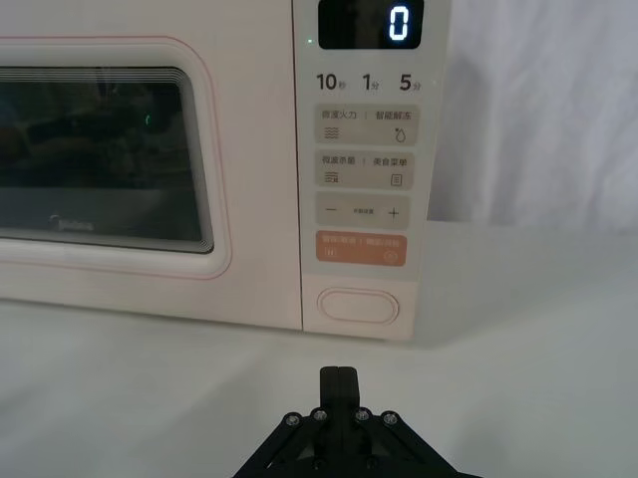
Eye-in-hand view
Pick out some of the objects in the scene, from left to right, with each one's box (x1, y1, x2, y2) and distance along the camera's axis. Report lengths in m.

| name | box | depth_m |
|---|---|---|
| white microwave oven | [0, 0, 451, 339] | 0.242 |
| white curtain | [430, 0, 638, 233] | 0.507 |

